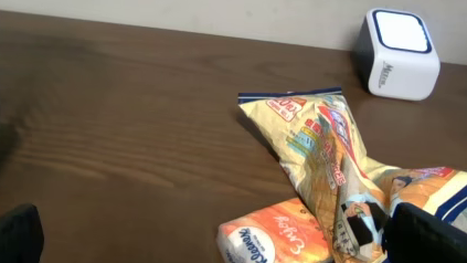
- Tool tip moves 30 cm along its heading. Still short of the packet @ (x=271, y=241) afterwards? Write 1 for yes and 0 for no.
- 0
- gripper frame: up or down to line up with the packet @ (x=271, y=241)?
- down
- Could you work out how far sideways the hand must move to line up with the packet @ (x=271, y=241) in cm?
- right 4.1 cm
